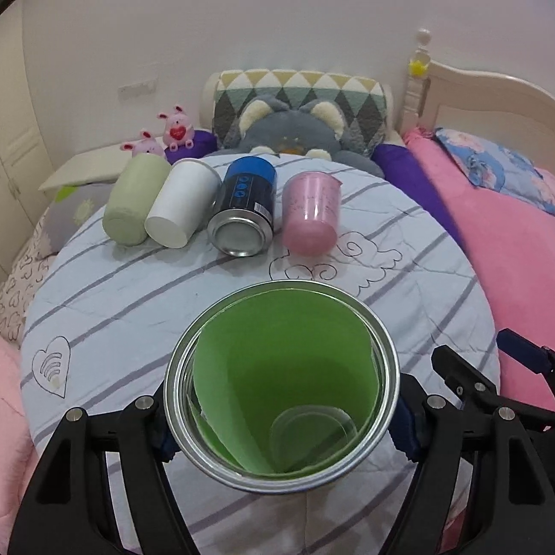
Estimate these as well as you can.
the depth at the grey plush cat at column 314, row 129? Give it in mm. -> I'd estimate 751 mm.
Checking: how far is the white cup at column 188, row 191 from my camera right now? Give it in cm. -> Around 25.1 cm.
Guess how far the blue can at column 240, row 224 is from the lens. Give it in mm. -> It's 229 mm away.
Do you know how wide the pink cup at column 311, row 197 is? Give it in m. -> About 0.053 m across.
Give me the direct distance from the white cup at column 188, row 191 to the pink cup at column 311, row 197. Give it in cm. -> roughly 12.8 cm
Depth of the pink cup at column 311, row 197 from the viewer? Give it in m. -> I'd estimate 0.238 m.
